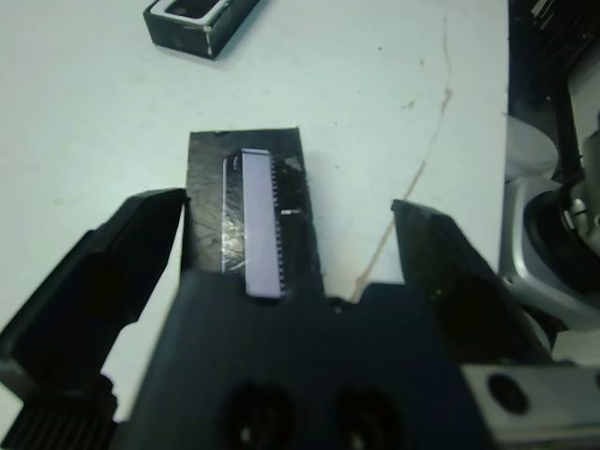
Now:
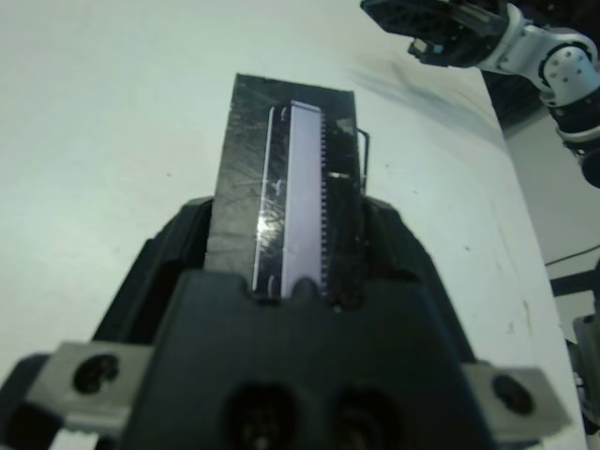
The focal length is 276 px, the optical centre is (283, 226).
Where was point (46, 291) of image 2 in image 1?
[16, 71]
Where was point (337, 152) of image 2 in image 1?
moved
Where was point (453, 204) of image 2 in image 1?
[385, 17]
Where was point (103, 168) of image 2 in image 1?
[60, 17]
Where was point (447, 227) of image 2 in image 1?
[365, 33]
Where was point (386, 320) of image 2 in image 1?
on the gripper
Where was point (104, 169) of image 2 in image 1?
[60, 17]
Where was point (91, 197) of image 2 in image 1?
[49, 31]
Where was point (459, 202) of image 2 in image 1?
[396, 15]
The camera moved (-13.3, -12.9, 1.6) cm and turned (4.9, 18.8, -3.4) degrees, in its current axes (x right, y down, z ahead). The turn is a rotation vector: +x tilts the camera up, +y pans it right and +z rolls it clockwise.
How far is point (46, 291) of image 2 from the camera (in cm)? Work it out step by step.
In image 1: (16, 71)
Lens distortion: too large to triangulate
Depth by eye: about 10.7 cm
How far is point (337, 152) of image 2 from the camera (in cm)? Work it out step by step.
In image 1: it moved, so can't triangulate
Depth by eye: about 10.0 cm
